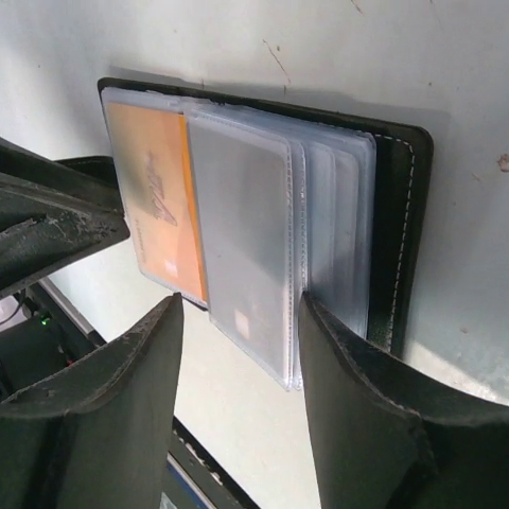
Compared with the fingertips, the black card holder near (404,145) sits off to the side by 1.6 inches to the right.
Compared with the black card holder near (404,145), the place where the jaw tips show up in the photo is lower.
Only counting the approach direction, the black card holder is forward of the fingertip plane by 0.3 inches.
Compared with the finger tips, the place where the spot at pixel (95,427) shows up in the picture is lower.
